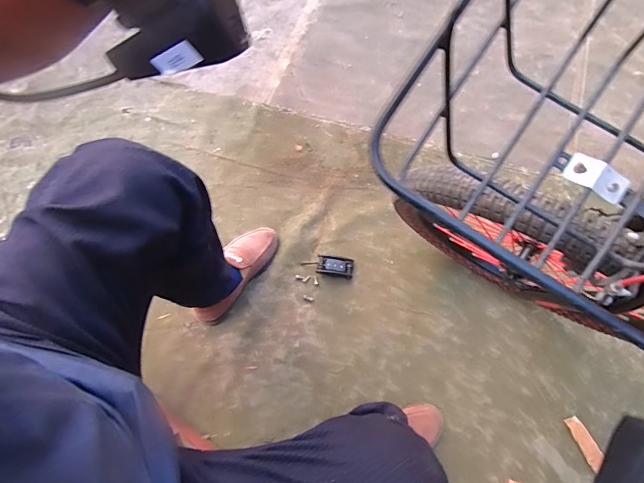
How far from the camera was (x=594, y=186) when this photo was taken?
31.9 cm

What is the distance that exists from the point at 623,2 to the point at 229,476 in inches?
62.42

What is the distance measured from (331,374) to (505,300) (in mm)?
425

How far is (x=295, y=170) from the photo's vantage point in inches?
40.12

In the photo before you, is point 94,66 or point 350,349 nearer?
point 350,349

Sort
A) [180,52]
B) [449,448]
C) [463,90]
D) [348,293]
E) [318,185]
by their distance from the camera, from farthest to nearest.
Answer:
[463,90] → [318,185] → [348,293] → [449,448] → [180,52]

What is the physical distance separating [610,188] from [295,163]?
0.793 metres

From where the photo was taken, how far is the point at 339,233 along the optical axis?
0.942 meters

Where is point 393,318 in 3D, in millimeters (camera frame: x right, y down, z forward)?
(164, 175, 847)

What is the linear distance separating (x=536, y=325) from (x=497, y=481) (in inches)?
13.15

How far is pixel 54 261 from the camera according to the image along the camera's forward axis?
0.402m

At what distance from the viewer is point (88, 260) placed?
0.413 meters

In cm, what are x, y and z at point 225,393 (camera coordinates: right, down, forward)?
(-20.5, 32.5, 80.1)

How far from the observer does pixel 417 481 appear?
31.1cm

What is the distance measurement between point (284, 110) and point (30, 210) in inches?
31.21

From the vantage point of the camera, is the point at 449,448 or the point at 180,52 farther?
the point at 449,448

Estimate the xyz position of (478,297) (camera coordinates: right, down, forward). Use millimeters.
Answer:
(356, 127, 844)

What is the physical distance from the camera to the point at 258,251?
875mm

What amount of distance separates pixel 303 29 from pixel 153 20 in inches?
45.14

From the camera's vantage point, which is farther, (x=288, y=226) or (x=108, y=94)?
(x=108, y=94)

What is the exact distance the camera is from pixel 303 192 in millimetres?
994

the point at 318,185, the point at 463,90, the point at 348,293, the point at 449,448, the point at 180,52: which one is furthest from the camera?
the point at 463,90

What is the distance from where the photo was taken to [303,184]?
1.005 metres
